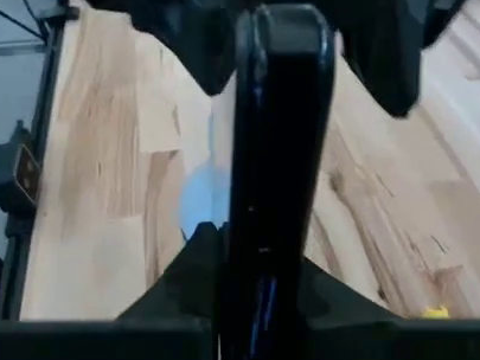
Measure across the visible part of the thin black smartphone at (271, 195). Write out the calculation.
Physical span: about 1.2 cm
Edge pixels: (231, 192), (312, 199)
Span in pixels = sqrt((312 - 231)^2 + (199 - 192)^2) = 81 px
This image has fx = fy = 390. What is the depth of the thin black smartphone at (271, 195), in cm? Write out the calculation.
Depth = focal length * physical span / span in pixels = 390 * 1.2 / 81 = 5.8 cm
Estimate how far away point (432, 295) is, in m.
0.293
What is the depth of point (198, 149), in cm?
39.1
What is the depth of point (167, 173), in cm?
37.3
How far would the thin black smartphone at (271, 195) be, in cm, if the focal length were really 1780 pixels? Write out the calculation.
Depth = focal length * physical span / span in pixels = 1780 * 1.2 / 81 = 26.4 cm
